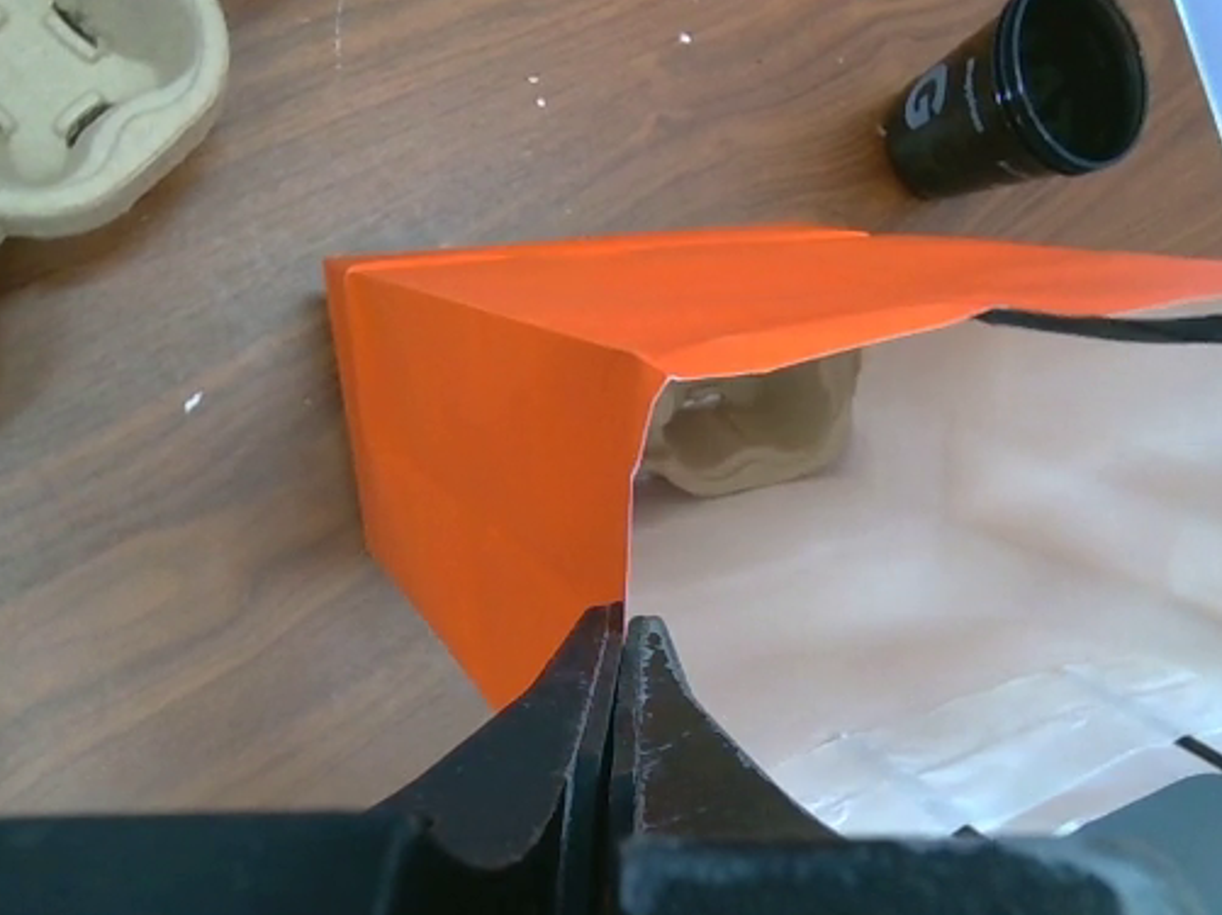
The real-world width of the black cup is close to 80 mm.
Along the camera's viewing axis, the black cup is 417 mm out.
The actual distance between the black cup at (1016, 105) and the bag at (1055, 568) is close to 220 mm.
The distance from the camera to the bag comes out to 316 mm.
